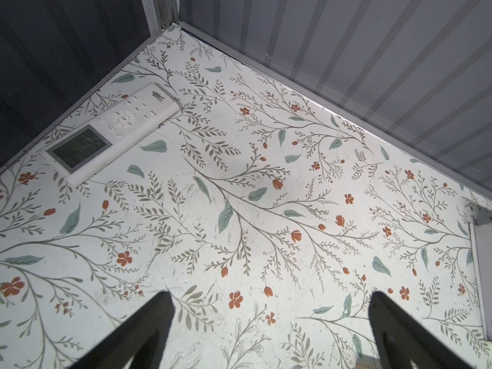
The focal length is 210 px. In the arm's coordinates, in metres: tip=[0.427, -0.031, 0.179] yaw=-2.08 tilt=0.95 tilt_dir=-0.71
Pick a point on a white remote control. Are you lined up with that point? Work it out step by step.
White remote control: at (98, 141)
Where the gripper would land if it went straight down: (230, 296)
Gap right in the picture ≈ -0.170 m
Gap up in the picture ≈ 0.154 m
Picture right, in the arm's axes = (cos(yaw), sin(yaw)) = (cos(-2.08), sin(-2.08)) = (-0.487, -0.873)
Picture up, in the arm's axes = (-sin(yaw), cos(yaw)) = (0.873, -0.487)
Move = gap right * picture right + gap up * picture up = -0.170 * (-0.487, -0.873) + 0.154 * (0.873, -0.487) = (0.217, 0.073) m
Goal = tip + move = (0.427, -0.031) + (0.217, 0.073) = (0.644, 0.042) m
Distance to move = sqrt(0.217^2 + 0.073^2) = 0.229 m
Lined up (within 0.02 m)? 0.229 >= 0.02, so no
